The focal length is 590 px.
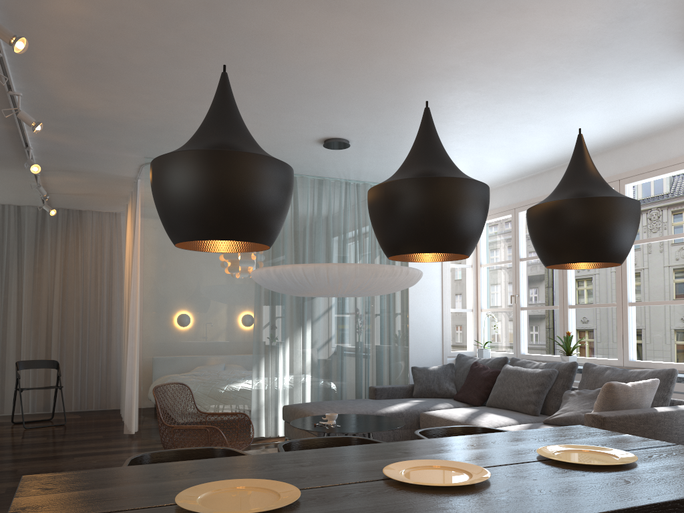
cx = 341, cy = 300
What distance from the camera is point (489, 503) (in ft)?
5.47

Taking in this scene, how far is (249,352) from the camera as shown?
234 inches

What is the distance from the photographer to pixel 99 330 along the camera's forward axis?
8.08 m

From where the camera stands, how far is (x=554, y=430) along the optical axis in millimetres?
2842

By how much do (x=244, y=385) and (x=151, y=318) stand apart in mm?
1111

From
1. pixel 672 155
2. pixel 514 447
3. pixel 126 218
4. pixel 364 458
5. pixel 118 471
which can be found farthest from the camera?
pixel 126 218

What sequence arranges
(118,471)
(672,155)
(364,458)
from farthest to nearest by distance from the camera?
(672,155) > (364,458) > (118,471)

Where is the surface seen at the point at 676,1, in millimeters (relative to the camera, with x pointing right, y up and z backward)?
(1663, 1486, -2932)

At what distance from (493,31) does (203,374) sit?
13.1 feet

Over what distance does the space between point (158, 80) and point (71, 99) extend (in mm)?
792

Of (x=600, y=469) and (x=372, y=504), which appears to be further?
(x=600, y=469)

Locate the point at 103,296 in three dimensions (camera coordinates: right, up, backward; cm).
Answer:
(-329, 6, -815)

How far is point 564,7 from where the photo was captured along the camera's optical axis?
2985 millimetres

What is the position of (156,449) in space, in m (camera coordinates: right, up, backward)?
(-1.74, -1.39, -5.54)

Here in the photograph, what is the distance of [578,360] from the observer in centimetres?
562

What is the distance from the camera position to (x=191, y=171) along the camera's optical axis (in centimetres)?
153

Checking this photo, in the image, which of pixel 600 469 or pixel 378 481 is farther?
pixel 600 469

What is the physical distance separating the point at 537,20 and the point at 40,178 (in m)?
5.42

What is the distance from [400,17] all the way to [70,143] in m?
3.40

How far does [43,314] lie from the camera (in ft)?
25.8

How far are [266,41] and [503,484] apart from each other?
8.80 ft

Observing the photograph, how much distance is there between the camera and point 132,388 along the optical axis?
624cm

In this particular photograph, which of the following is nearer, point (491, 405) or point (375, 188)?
point (375, 188)
